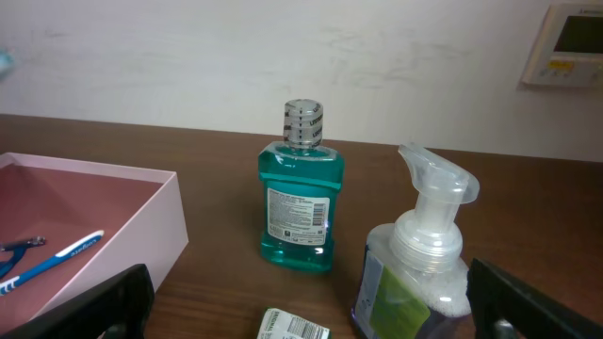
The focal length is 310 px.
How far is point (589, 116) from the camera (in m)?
0.553
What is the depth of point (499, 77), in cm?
53.8
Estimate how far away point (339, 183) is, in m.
0.266
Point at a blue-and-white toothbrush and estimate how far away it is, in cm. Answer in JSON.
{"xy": [89, 240], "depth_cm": 33.4}
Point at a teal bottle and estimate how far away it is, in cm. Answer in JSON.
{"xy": [302, 166], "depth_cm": 25.6}
